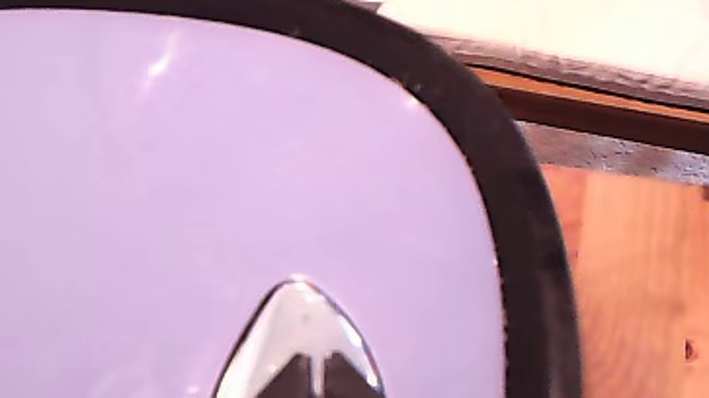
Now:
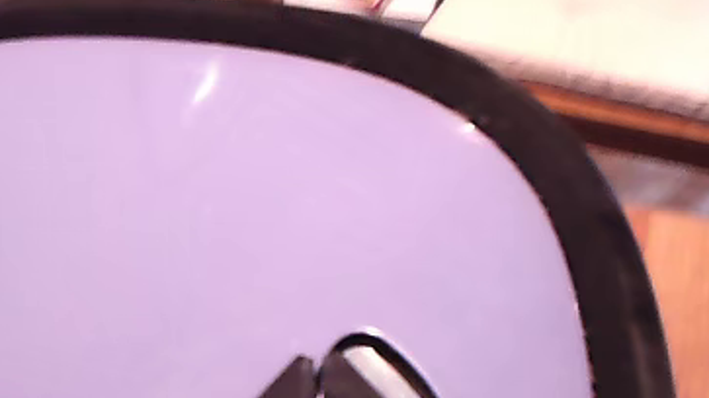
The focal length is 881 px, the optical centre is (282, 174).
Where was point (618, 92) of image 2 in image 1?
[565, 69]
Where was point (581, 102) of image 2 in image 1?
[529, 78]
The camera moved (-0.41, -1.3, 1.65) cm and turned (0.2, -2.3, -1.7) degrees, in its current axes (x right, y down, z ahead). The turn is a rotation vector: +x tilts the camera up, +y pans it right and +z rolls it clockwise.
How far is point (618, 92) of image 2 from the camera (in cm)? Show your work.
Same point in image 1: (565, 69)
Lens distortion: small
Without the rotation = (565, 69) rotated by (-0.2, 2.3, 1.7) degrees = (607, 80)
Parallax in y = 80 - 92 = -12 px
Pixels from centre = 80 - 174 = -94 px
Depth = (focal length * move down - pixels from centre * move ahead) / parallax = (881 * (-1.3) - (-94) * 1.65) / (-12) = (-1145.3 - (-155.1)) / (-12) = -990.2 / (-12) = 82.5 cm
